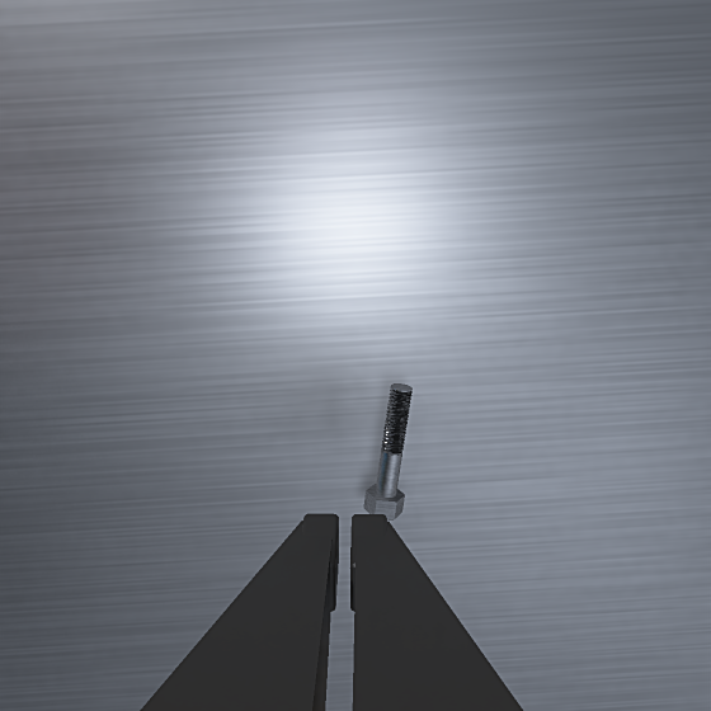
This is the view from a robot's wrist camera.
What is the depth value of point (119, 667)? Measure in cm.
18.8 centimetres

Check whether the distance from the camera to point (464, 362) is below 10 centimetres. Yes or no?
no

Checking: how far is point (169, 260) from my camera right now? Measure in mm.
157 millimetres

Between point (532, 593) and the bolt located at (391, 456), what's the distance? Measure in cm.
6.5 centimetres

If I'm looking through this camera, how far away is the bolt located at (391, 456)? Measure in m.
0.164 metres

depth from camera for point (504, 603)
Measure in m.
0.185 metres

